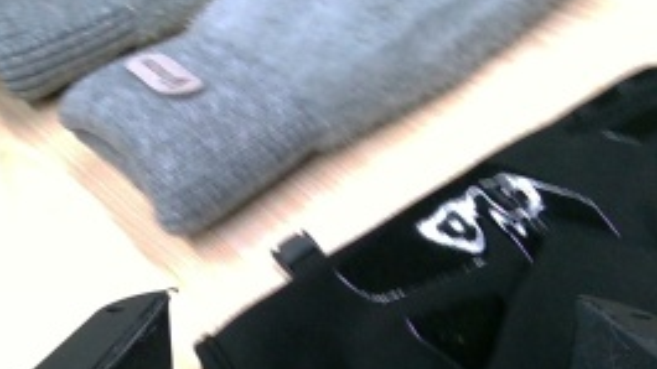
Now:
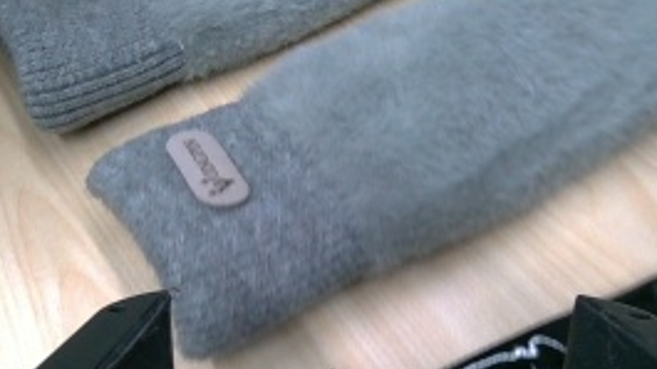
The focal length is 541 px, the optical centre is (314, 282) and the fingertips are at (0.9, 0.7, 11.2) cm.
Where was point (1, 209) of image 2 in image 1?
out of view
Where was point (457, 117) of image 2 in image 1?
out of view
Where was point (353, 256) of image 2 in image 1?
[303, 122]
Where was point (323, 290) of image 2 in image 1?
[282, 158]
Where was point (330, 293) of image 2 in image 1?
[290, 164]
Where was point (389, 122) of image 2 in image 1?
[317, 15]
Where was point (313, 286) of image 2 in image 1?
[272, 151]
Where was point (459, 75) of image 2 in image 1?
out of view
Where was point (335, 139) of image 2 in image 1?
[273, 37]
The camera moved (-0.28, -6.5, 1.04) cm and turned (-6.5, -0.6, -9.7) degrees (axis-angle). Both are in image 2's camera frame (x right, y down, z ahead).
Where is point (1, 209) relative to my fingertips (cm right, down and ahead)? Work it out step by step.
In image 1: out of view, so can't triangulate
Estimated depth ≈ 20.3 cm
Right of the camera = (x - centre x) · depth / focal length = (1 - 314) · 20.3 / 541 = -11.7 cm
Down from the camera = (y - centre y) · depth / focal length = (209 - 282) · 20.3 / 541 = -2.7 cm
Offset = (right, down, depth) - fingertips = (-11.7, -2.7, 20.3) - (0.9, 0.7, 11.2) = (-12.6, -3.4, 9.1) cm
Would the fingertips close on that exact spot? no
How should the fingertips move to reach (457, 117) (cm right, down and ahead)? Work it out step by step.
In image 1: out of view, so can't triangulate
Estimated depth ≈ 17.0 cm
Right of the camera = (x - centre x) · depth / focal length = (457 - 314) · 17.0 / 541 = 4.5 cm
Down from the camera = (y - centre y) · depth / focal length = (117 - 282) · 17.0 / 541 = -5.2 cm
Offset = (right, down, depth) - fingertips = (4.5, -5.2, 17.0) - (0.9, 0.7, 11.2) = (3.6, -5.9, 5.8) cm
Would the fingertips close on that exact spot? no
